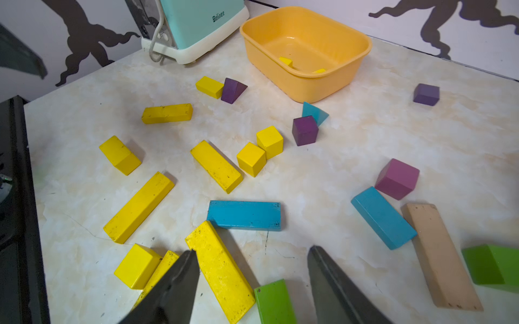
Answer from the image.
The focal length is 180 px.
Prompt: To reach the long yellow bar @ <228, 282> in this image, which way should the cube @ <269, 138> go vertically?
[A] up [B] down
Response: B

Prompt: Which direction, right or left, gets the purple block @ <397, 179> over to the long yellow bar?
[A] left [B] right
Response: A

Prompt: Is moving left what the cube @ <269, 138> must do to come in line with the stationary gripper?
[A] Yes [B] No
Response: A

